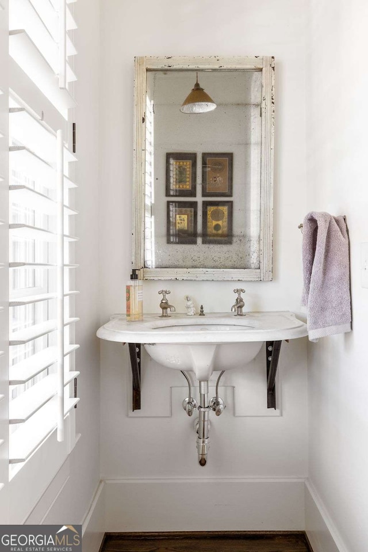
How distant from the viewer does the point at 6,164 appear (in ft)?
2.36

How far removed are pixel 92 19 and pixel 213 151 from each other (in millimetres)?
661

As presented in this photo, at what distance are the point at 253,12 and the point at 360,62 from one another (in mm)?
783

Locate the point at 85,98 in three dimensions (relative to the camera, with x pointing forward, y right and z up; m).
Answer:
(1.42, -0.35, 0.63)

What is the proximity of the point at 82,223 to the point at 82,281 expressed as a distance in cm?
20

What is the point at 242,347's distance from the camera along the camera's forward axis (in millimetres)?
1320

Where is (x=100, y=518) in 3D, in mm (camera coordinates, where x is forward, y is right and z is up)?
(1519, -316, -922)

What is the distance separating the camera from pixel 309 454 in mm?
1596

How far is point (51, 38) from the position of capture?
0.87 m

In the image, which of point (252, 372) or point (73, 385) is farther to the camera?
point (252, 372)

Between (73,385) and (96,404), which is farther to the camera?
(96,404)

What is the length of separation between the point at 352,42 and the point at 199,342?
0.96 metres

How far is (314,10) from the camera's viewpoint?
150 centimetres

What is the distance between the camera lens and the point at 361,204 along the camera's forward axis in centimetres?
107

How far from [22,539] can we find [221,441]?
3.12ft

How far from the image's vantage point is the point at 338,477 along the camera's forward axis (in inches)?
49.3

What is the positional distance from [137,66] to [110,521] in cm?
180

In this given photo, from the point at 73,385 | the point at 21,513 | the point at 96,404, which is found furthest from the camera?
the point at 96,404

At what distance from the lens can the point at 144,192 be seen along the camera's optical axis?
5.24ft

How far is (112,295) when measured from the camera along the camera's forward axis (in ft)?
5.34

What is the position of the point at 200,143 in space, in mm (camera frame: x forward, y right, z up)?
(1605, 68, 531)

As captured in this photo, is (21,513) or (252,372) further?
(252,372)

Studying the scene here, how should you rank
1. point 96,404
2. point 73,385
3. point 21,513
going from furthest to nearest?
1. point 96,404
2. point 73,385
3. point 21,513
